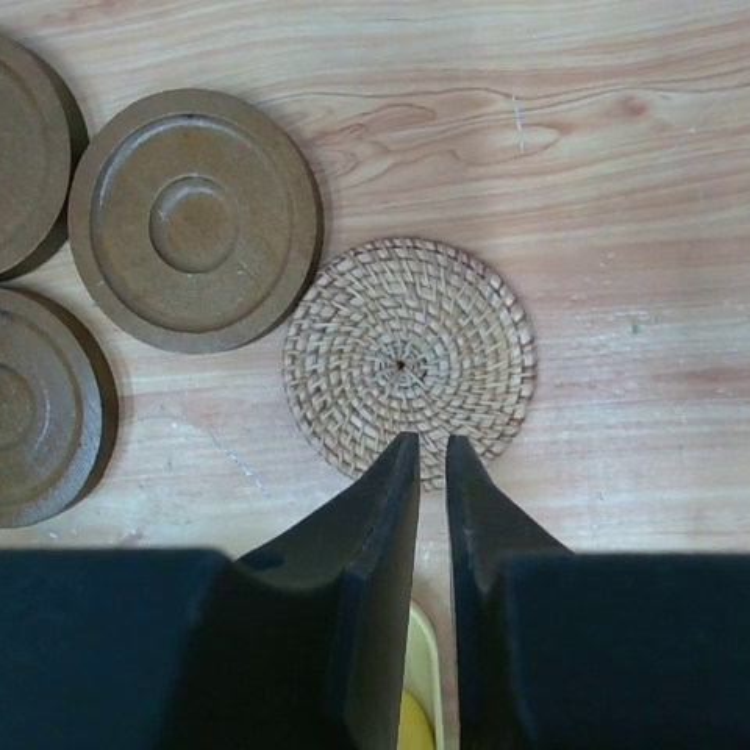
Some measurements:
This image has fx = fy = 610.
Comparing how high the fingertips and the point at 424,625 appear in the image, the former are higher.
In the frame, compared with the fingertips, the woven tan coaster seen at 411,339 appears higher.
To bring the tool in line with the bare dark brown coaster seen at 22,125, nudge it left.
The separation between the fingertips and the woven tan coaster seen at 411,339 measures 11.5 cm.
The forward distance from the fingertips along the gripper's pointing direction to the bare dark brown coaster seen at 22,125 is 16.4 cm.
